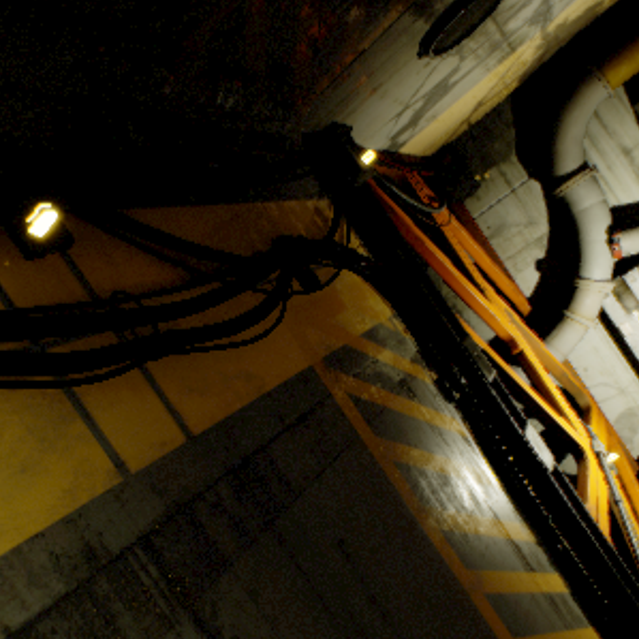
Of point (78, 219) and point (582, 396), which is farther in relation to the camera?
point (582, 396)

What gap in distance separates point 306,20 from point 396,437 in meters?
2.64

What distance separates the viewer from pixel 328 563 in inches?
114

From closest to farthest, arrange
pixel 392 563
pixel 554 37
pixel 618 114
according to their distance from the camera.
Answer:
pixel 392 563 < pixel 554 37 < pixel 618 114

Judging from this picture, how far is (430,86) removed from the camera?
7.78 metres

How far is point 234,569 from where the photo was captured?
7.92ft

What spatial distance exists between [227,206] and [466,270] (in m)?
5.34

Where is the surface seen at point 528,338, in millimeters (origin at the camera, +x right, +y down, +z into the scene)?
(2870, 362, 9869)

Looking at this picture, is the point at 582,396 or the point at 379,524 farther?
the point at 582,396

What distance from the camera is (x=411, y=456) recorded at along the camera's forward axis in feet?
14.0

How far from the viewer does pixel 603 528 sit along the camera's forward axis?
23.3ft

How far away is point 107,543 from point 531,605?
132 inches

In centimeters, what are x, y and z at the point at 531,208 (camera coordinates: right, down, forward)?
(316, -156, 1112)

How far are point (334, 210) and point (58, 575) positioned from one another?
427 centimetres

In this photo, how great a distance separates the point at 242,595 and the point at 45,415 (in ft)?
3.13

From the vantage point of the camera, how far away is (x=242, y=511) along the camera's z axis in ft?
8.70

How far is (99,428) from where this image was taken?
231 cm

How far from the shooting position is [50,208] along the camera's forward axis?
2.54 metres

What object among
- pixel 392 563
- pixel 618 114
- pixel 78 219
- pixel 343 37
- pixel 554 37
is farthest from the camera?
pixel 618 114

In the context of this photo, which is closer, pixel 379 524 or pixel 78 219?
pixel 78 219

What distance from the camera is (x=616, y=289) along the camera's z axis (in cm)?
1061

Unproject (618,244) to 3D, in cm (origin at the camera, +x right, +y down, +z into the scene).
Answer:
(406, -91, 1006)

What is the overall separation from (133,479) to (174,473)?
21 centimetres
